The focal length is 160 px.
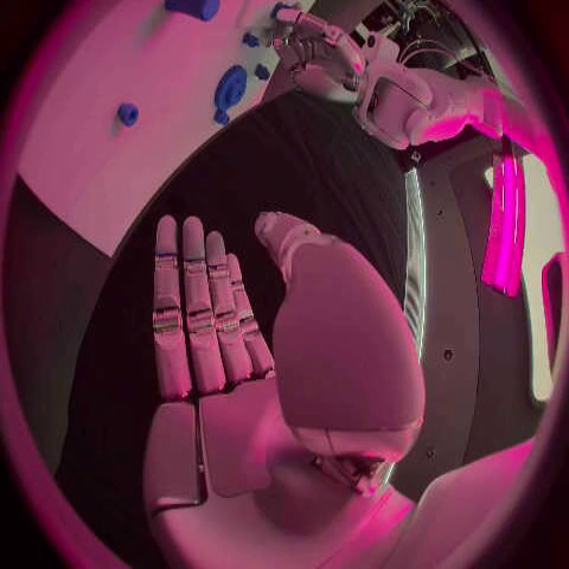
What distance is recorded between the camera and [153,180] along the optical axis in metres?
0.157

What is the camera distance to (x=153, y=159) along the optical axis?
13.2 centimetres

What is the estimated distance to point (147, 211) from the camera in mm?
180

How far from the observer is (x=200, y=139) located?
20.1 centimetres

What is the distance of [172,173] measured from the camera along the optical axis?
0.629 feet

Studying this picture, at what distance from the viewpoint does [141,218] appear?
17.5cm

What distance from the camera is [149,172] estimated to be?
14.0cm

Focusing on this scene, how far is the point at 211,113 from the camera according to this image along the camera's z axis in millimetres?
175

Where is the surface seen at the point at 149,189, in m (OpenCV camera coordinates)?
(-0.179, -0.104, 0.160)

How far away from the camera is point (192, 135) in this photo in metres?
0.175

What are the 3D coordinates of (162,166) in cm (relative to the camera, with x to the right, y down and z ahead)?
(-16.0, -12.8, 15.9)
